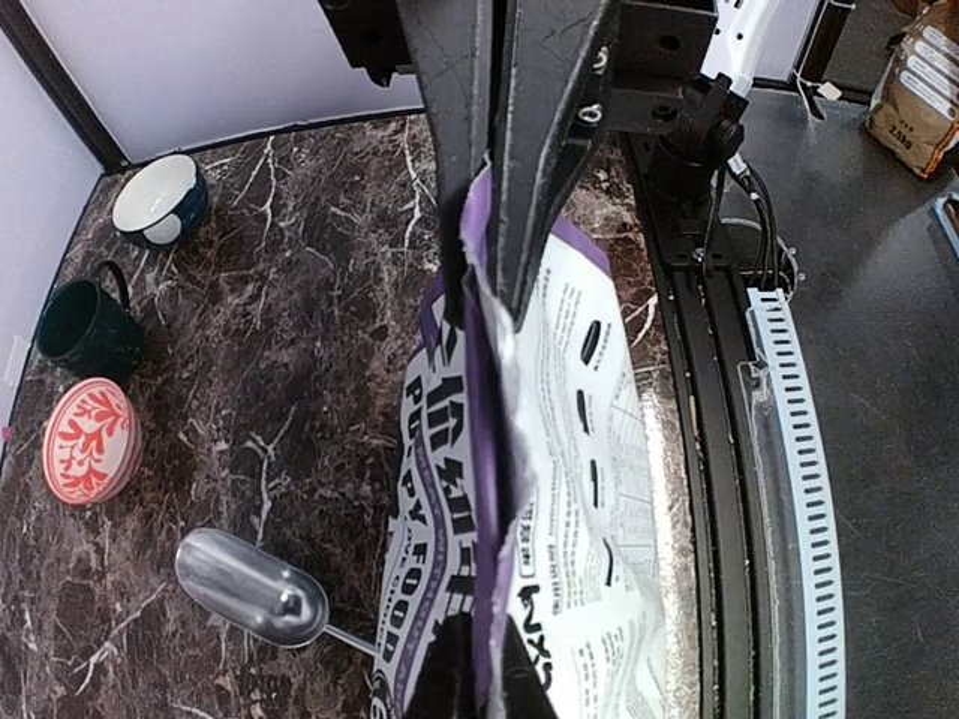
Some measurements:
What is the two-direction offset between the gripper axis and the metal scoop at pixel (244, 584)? Move the gripper 15.7 centimetres to the left and 18.0 centimetres down.
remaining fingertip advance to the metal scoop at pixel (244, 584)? 15.8 centimetres in the pointing direction.
